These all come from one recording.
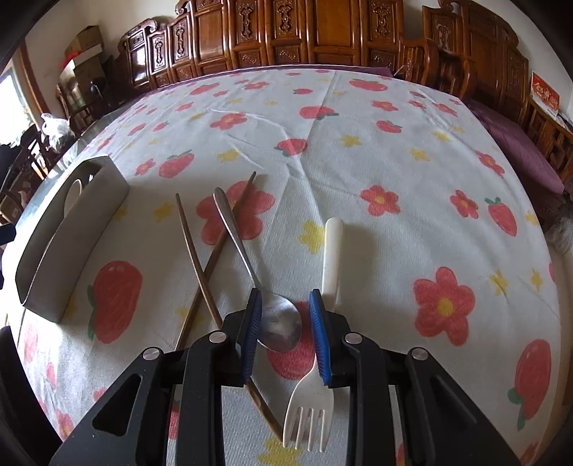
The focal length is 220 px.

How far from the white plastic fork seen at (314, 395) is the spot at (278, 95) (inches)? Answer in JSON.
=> {"answer_in": 15.8}
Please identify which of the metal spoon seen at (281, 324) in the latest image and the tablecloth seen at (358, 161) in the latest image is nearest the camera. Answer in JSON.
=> {"answer": "metal spoon"}
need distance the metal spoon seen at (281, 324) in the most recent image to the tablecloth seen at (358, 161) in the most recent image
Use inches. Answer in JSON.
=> {"answer_in": 6.6}
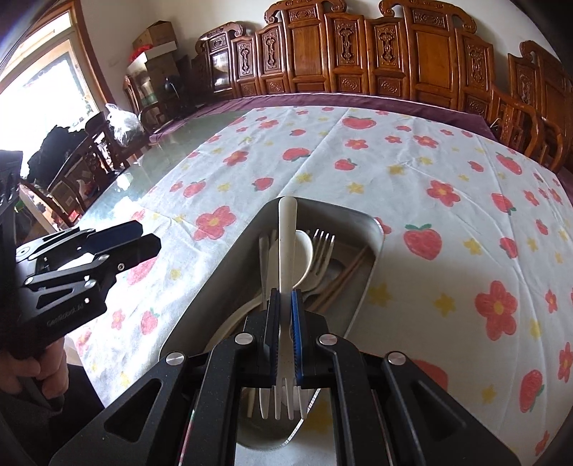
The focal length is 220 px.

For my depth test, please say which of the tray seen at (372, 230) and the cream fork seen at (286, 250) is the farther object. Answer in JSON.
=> {"answer": "tray"}
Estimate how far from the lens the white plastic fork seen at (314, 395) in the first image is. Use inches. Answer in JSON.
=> {"answer_in": 3.9}
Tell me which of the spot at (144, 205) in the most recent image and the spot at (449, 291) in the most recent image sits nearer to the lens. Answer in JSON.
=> {"answer": "spot at (449, 291) in the most recent image"}
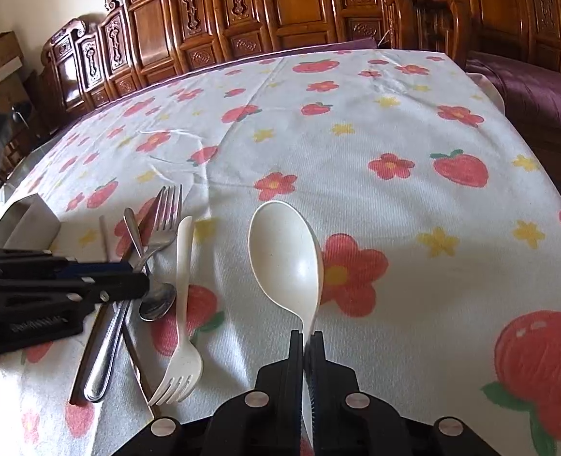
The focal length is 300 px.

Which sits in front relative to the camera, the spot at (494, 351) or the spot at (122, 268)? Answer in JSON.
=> {"answer": "spot at (494, 351)"}
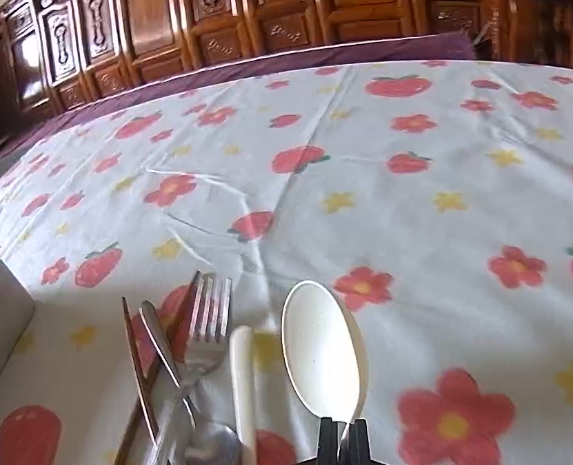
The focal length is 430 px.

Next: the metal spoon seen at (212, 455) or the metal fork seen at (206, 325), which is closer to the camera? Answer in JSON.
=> {"answer": "metal spoon"}
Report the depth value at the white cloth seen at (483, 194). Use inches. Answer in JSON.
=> {"answer_in": 11.3}
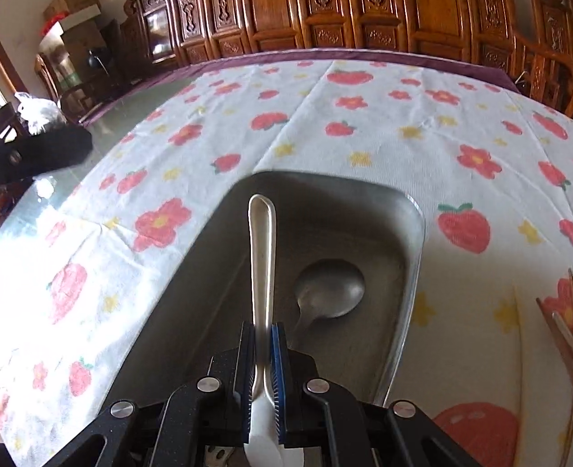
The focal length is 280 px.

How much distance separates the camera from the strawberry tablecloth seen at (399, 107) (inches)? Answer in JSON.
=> {"answer_in": 12.9}
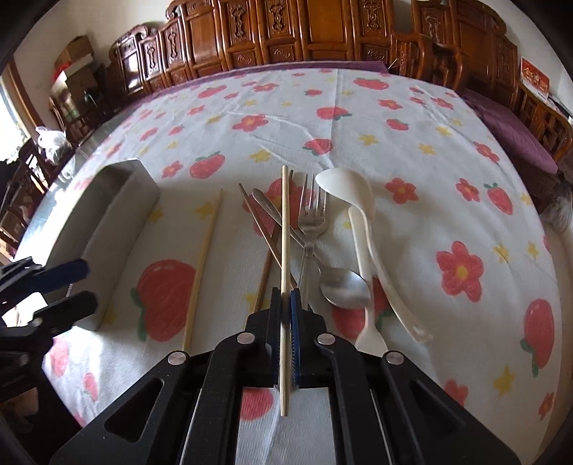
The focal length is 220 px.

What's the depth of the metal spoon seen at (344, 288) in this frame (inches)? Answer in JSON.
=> {"answer_in": 5.9}
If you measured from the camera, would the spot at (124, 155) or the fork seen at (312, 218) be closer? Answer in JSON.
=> {"answer": "fork seen at (312, 218)"}
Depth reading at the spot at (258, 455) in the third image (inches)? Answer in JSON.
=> {"answer_in": 2.3}
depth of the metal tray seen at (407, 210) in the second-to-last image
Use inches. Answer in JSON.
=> {"answer_in": 5.9}
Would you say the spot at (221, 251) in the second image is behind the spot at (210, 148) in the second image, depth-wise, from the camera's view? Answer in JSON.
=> {"answer": false}
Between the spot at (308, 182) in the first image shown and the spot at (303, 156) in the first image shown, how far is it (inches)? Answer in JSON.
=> {"answer_in": 1.5}
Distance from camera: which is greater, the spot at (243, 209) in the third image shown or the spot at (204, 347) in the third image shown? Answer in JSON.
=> {"answer": "spot at (243, 209) in the third image shown"}
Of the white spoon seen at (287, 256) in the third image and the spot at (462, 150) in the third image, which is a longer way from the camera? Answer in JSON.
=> {"answer": "spot at (462, 150) in the third image"}
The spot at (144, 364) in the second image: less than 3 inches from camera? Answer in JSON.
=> {"answer": false}
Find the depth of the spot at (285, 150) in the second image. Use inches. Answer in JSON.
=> {"answer_in": 15.8}
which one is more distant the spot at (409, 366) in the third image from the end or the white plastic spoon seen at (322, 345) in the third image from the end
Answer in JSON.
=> {"answer": "spot at (409, 366) in the third image from the end"}
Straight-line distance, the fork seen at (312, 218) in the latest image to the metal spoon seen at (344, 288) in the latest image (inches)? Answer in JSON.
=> {"answer_in": 2.7}
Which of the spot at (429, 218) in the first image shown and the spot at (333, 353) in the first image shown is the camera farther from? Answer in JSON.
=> {"answer": "spot at (429, 218) in the first image shown"}
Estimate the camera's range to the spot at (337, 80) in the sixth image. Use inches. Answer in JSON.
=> {"answer_in": 14.8}
